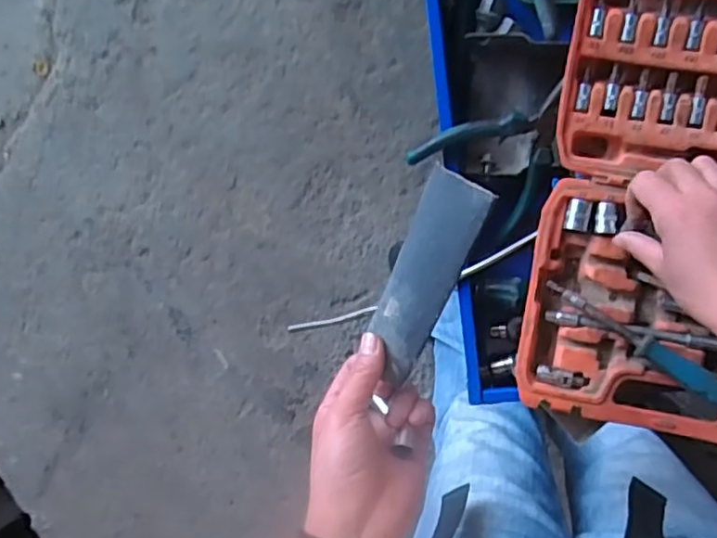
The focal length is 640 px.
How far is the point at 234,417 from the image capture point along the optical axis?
1.421 metres

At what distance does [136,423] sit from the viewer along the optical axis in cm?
145.8

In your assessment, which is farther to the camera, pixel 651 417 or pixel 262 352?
pixel 262 352

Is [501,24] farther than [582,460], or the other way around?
[582,460]

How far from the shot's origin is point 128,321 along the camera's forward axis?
146.0 centimetres

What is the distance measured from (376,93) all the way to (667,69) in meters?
0.829

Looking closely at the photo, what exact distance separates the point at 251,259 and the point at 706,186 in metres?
1.054

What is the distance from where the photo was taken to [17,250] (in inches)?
59.45

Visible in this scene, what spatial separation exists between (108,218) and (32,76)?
371 millimetres

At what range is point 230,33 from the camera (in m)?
1.324

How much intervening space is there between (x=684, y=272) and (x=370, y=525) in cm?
25.3

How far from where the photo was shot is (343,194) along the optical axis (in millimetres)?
1282

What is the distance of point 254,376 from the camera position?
4.560 ft

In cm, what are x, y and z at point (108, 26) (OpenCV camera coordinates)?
(-51.7, -50.5, 140.1)

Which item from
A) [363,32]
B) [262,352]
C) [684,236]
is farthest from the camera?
[262,352]

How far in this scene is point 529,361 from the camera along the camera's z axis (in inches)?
20.38

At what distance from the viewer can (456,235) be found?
0.383 metres

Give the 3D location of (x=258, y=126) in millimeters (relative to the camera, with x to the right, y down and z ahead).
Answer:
(-199, -287, 1322)

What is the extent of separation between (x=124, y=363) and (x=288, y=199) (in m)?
0.529

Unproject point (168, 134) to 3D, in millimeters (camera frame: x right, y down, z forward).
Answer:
(-392, -281, 1388)

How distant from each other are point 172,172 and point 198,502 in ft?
2.441

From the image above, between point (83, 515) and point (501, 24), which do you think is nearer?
point (501, 24)

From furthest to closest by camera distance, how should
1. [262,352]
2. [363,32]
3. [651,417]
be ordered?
[262,352] → [363,32] → [651,417]
